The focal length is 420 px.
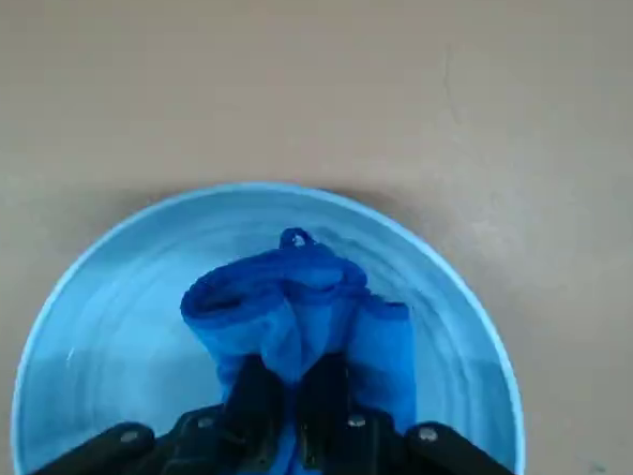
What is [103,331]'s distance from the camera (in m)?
0.174

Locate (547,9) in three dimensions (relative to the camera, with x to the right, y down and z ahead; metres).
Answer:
(0.093, -0.091, 0.165)

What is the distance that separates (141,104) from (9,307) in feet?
0.365

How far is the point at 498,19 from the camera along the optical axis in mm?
167

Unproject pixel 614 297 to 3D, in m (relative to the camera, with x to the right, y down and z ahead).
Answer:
(0.123, 0.025, 0.167)

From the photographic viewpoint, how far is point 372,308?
0.138 m

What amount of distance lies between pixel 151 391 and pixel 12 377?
70mm

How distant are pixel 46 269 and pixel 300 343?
0.428 ft

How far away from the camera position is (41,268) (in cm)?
18.8

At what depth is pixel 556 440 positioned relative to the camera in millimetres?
172

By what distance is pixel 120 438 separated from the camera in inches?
3.72

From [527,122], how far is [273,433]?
0.151m

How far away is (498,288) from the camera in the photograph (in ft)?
0.562

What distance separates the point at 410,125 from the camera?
0.172 metres

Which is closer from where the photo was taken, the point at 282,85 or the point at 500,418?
the point at 500,418

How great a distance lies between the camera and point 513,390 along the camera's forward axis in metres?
0.148

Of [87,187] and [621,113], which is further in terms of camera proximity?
[87,187]

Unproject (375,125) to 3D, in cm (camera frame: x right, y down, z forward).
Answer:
(2.5, -4.6, 17.3)

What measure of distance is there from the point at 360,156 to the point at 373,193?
0.017 m

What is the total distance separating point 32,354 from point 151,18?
14.7 cm
